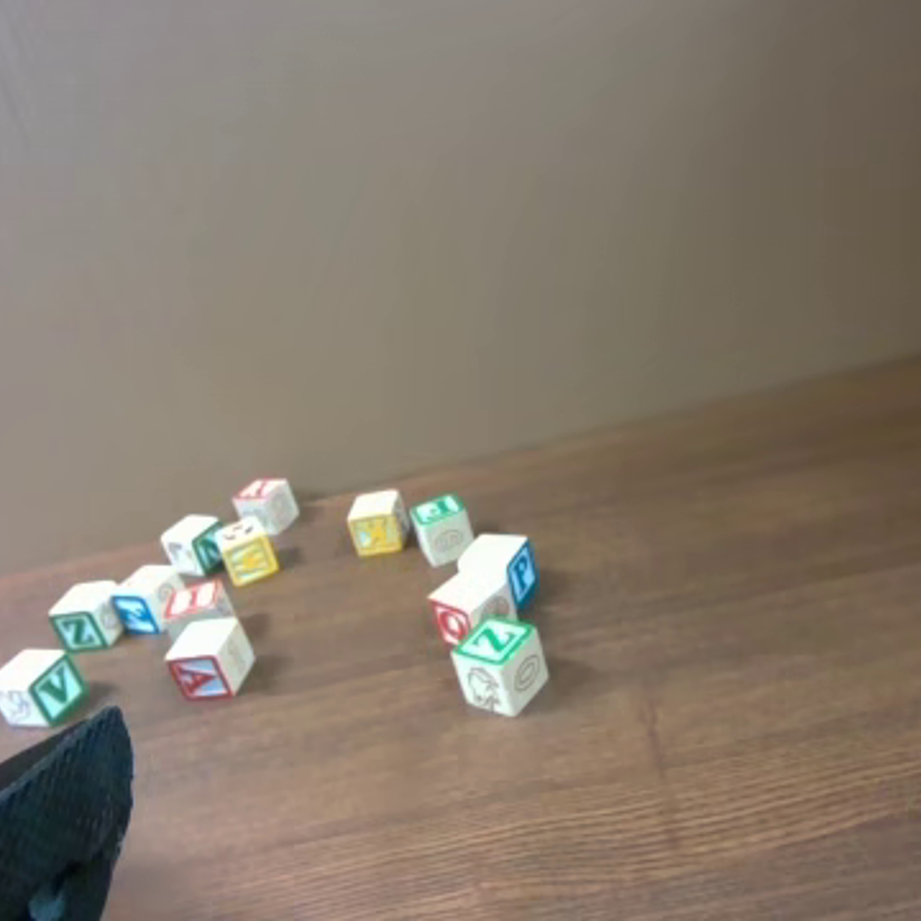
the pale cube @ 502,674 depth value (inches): 14.6
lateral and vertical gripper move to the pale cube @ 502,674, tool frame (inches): left by 0.6; down by 6.7
